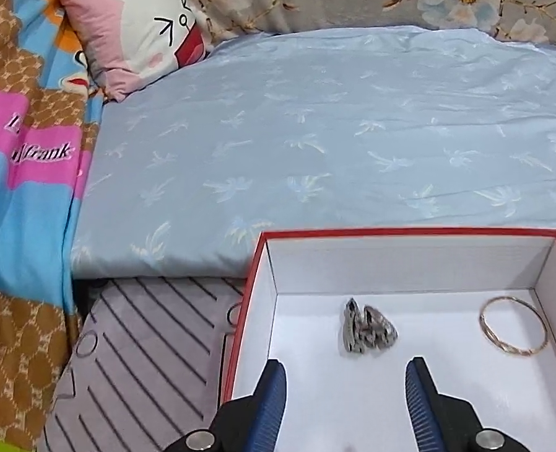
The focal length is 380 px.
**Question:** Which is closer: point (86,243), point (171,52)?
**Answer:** point (86,243)

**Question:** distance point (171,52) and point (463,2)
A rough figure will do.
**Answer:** roughly 728 mm

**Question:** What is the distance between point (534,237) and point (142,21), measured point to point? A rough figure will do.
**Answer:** roughly 792 mm

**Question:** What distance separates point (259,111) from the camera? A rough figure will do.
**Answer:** roughly 528 mm

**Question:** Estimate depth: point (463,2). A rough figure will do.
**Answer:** roughly 786 mm

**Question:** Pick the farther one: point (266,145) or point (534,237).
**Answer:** point (266,145)

